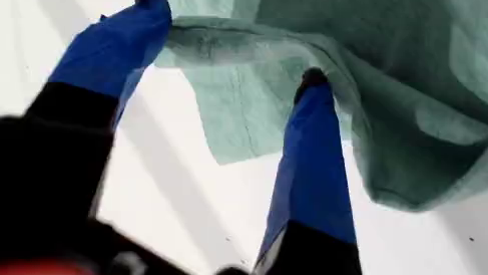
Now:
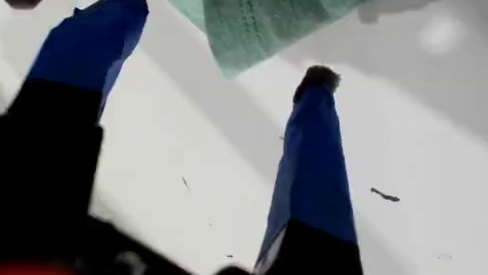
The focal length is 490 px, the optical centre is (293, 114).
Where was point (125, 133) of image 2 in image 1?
[115, 205]
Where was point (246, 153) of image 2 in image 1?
[206, 239]
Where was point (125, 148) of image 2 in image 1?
[112, 215]
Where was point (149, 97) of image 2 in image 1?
[141, 184]
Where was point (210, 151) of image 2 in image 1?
[179, 232]
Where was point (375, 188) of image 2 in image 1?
out of view
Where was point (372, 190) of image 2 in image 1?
out of view
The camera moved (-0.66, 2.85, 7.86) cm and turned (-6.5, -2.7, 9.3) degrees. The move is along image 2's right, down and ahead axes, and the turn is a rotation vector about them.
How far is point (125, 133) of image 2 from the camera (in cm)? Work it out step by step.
In image 1: (115, 205)
Lens distortion: small
Corrected for the turn = (115, 205) rotated by (6.5, 2.7, -9.3) degrees = (155, 172)
Parallax in y = 172 − 133 = 39 px
Pixels from centre = 172 − 114 = 58 px
Depth = (focal length × move down − pixels from centre × move ahead) ÷ parallax = (490 × 2.85 − 58 × 7.86) ÷ 39 = (1396.5 − 455.88) ÷ 39 = 940.62 ÷ 39 = 24.1 cm
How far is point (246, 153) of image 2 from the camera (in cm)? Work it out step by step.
In image 1: (206, 239)
Lens distortion: small
Corrected for the turn = (206, 239) rotated by (6.5, 2.7, -9.3) degrees = (248, 191)
Parallax in y = 191 − 153 = 38 px
Pixels from centre = 191 − 114 = 77 px
Depth = (focal length × move down − pixels from centre × move ahead) ÷ parallax = (490 × 2.85 − 77 × 7.86) ÷ 38 = (1396.5 − 605.22) ÷ 38 = 791.28 ÷ 38 = 20.8 cm
